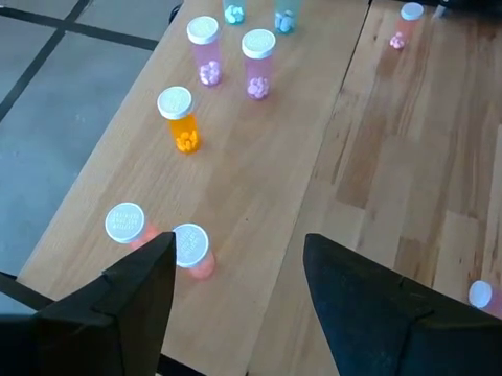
How far left/right must the TCP travel to sit in line with the pale red medicine bottle at (196,259)? Report lengths in cm. Reply in plain English.

The sideways correction needed to align the end effector with the pale red medicine bottle at (196,259) is 2.2 cm left.

How far left/right must the TCP travel to sit in line with the white cap at (258,42)? Report lengths in cm. Reply in plain English.

The sideways correction needed to align the end effector with the white cap at (258,42) is 2.3 cm right.

How far left/right must the TCP travel to sit in line with the orange bottle at (175,99)? Report lengths in cm. Reply in plain English.

The sideways correction needed to align the end effector with the orange bottle at (175,99) is 4.1 cm left.

According to the camera on the gripper, do we move up or down to point at the pale red medicine bottle at (196,259)? Reply in plain English.

To be aimed dead at the pale red medicine bottle at (196,259), I should move in my camera view down.

How far does the arm still need to advance before the fingertips are even with the pale red medicine bottle at (196,259)? Report lengths in cm. Reply in plain English.

The fingertips would draw even with the pale red medicine bottle at (196,259) after a forward move of 8.0 cm.

